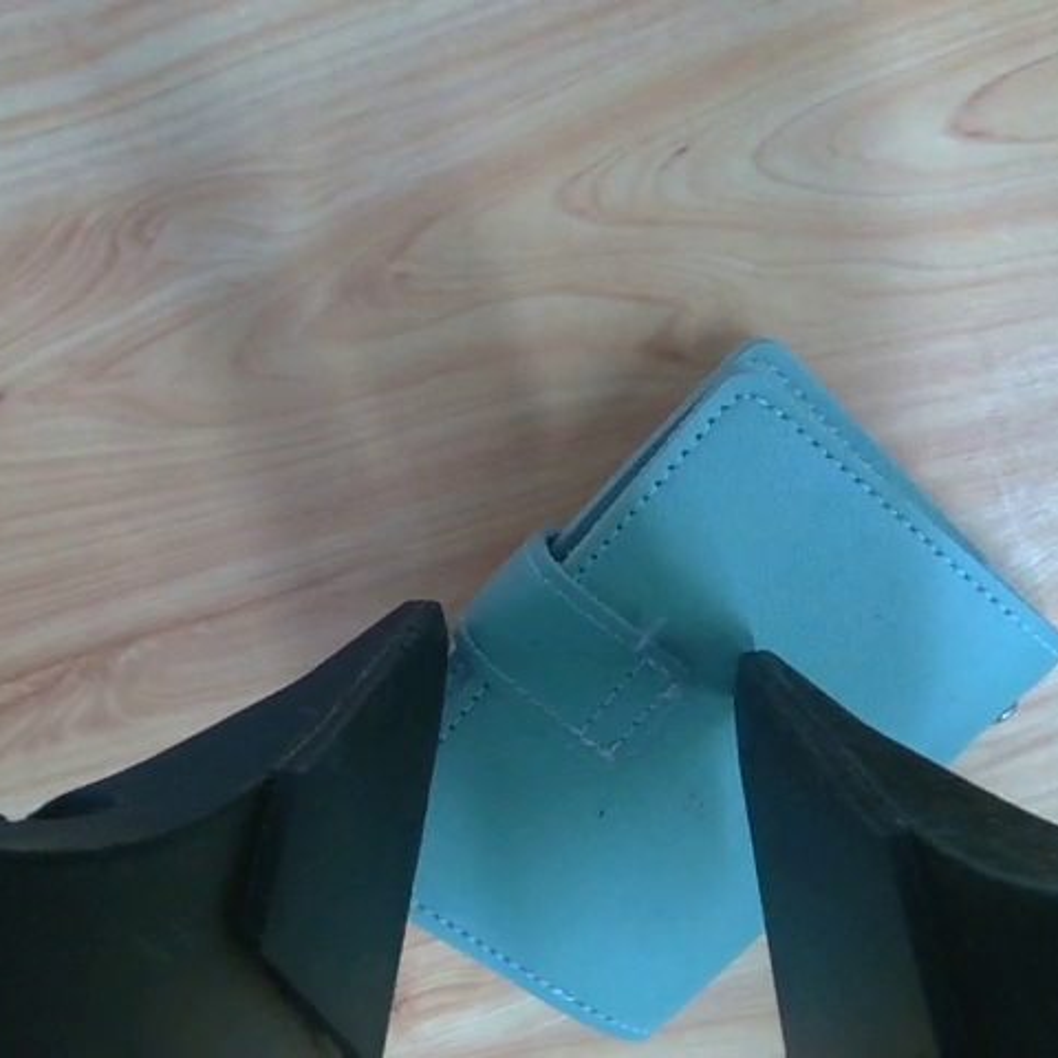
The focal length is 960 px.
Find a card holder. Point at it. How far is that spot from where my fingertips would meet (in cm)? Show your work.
Where the fingertips would meet: at (574, 657), depth: about 14.9 cm
Card holder: at (759, 541), depth: about 14.0 cm
Forward = object depth - fingertip depth = 14.0 - 14.9 = -0.9 cm
Right of the fingertips: about 2.7 cm
Down from the fingertips: about -1.8 cm
Total distance = sqrt(forward^2 + right^2 + down^2) = sqrt((-0.9)^2 + 2.7^2 + (-1.8)^2) = 3.4 cm
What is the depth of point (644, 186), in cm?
14.9
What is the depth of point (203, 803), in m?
0.082
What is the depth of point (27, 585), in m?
0.168
